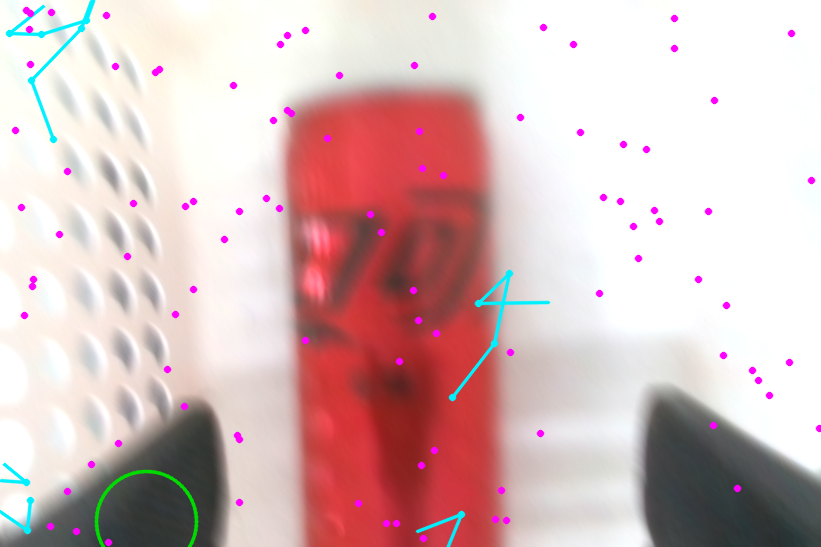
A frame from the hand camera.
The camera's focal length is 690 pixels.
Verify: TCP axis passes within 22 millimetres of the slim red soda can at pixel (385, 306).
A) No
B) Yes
B

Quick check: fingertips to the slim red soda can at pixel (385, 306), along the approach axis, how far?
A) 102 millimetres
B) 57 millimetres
B

